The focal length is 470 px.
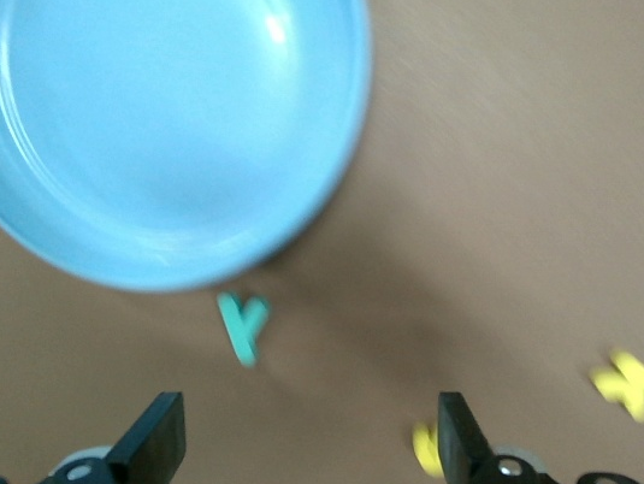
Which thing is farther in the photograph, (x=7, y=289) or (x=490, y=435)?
(x=7, y=289)

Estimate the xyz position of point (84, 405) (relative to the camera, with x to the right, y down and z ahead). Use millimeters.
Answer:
(-129, 89, 260)

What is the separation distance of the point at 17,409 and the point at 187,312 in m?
0.12

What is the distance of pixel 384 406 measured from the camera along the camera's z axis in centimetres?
23.6

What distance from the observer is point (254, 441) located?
0.25 meters

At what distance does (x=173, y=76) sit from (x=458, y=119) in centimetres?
13.1

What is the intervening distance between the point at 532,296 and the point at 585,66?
10.5 cm

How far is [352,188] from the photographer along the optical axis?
0.714 ft

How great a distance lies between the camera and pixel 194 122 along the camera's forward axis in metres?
0.22

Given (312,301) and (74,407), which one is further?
(74,407)

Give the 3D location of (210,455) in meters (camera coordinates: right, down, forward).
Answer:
(-0.060, 0.115, 0.255)

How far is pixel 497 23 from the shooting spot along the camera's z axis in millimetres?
196

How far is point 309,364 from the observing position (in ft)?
0.78

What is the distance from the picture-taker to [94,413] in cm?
26.0

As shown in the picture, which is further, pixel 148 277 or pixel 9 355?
pixel 9 355

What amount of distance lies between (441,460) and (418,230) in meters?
0.10

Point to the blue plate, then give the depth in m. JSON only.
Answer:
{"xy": [158, 92], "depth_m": 0.217}

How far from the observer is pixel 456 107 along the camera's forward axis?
0.20m
